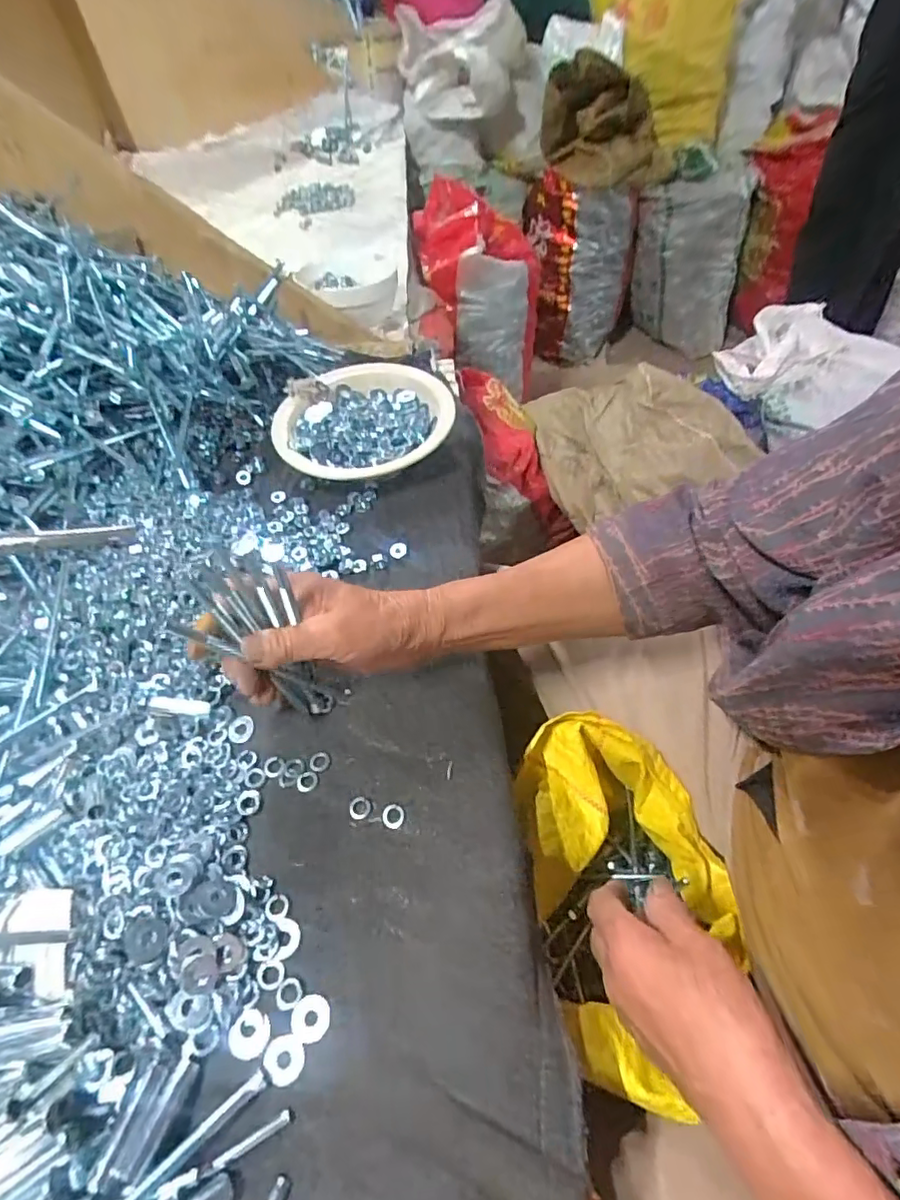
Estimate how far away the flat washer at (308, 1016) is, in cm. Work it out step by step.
Edges: (310, 994), (310, 1045)
True span ≈ 2.6 cm
Apparent span = 1045 - 994 = 51 px
Focal length ≈ 560 px
Depth = focal length * true span / apparent span = 560 * 2.6 / 51 = 28.5 cm
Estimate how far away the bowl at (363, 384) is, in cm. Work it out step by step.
Edges: (273, 448), (454, 398)
True span ≈ 18.4 cm
Apparent span = sqrt((454 - 273)^2 + (448 - 398)^2) = 188 px
Depth = focal length * true span / apparent span = 560 * 18.4 / 188 = 54.8 cm
